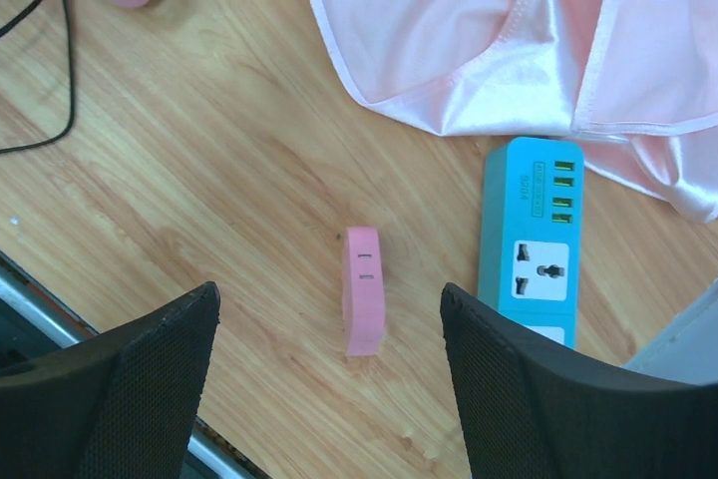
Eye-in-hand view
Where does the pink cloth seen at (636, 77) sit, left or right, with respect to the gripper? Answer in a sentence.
Relative to the end effector, the pink cloth seen at (636, 77) falls on the right.
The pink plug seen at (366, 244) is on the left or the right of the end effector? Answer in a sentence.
In the photo, the pink plug seen at (366, 244) is found to the right of the gripper.
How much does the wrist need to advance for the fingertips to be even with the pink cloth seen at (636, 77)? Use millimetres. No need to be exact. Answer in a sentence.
The approach depth from the fingertips to the pink cloth seen at (636, 77) is about 135 mm.
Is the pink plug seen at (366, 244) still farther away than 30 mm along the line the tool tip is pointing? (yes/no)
Yes.
